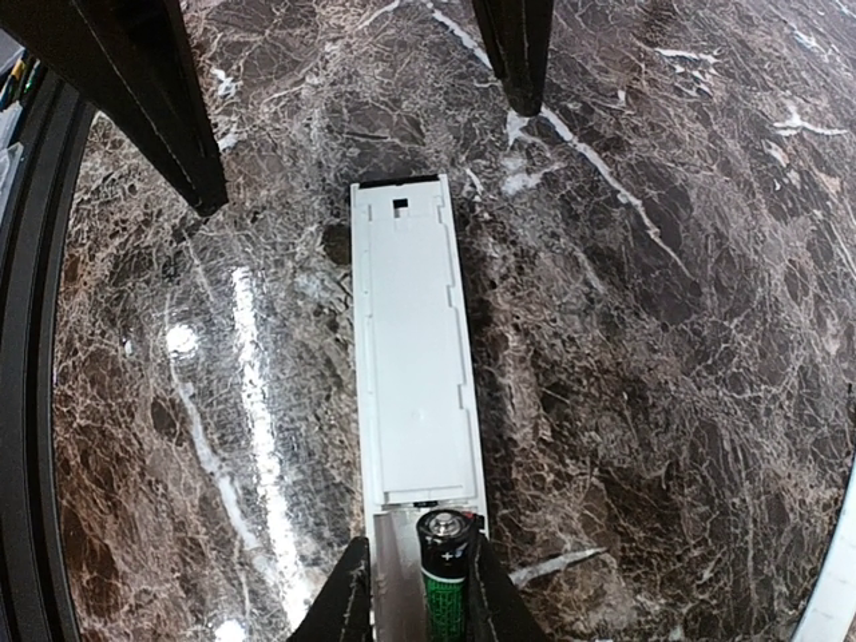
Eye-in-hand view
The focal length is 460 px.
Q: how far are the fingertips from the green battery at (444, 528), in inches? About 0.9 inches.
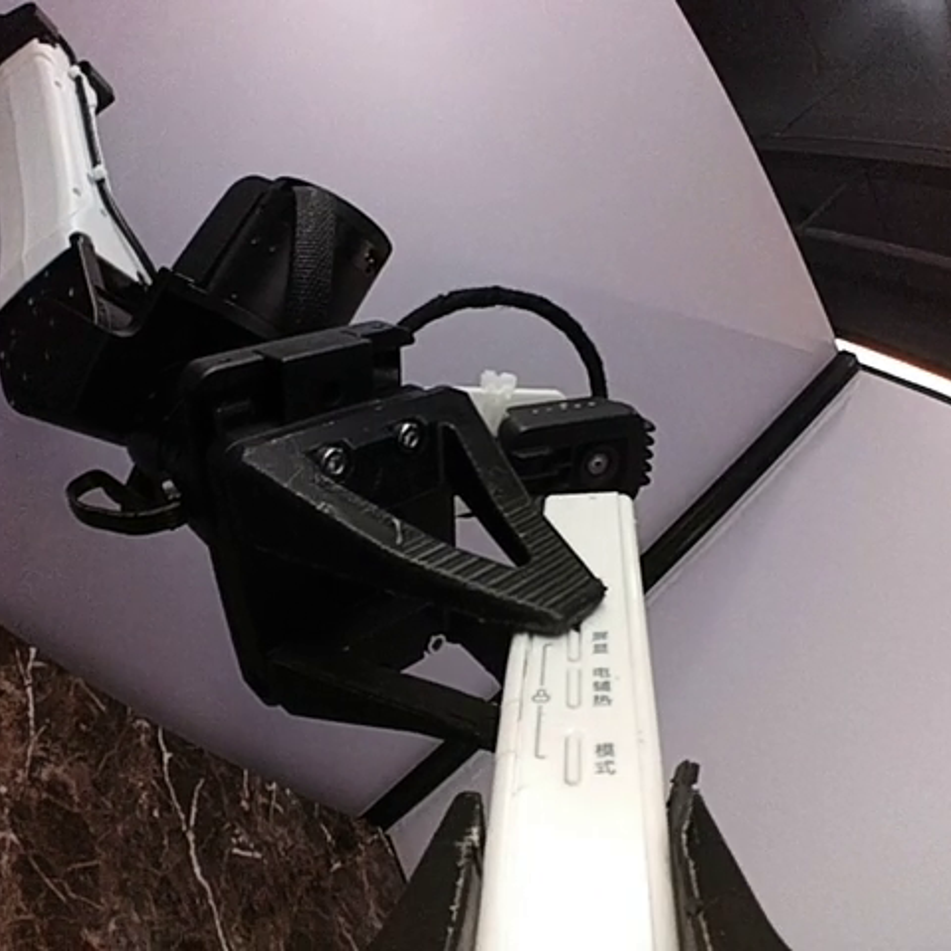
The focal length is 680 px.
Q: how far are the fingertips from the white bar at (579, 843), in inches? About 0.7 inches.
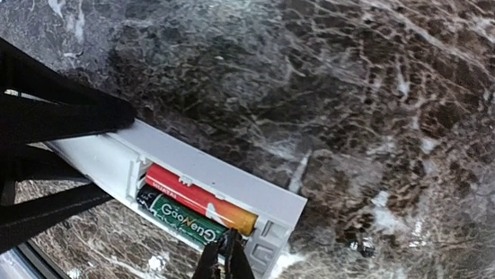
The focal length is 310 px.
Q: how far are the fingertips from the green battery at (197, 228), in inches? About 0.5 inches.
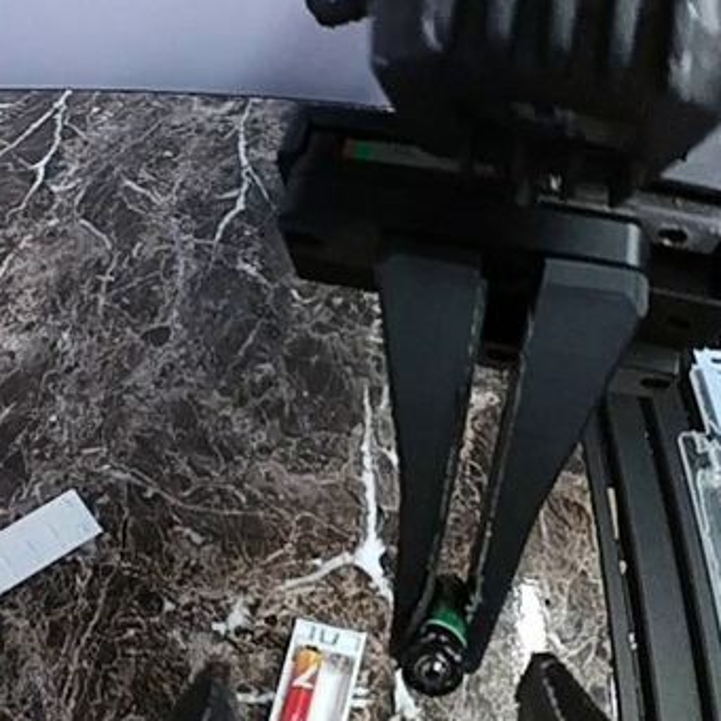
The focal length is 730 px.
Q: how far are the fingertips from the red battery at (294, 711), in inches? About 7.3 inches.
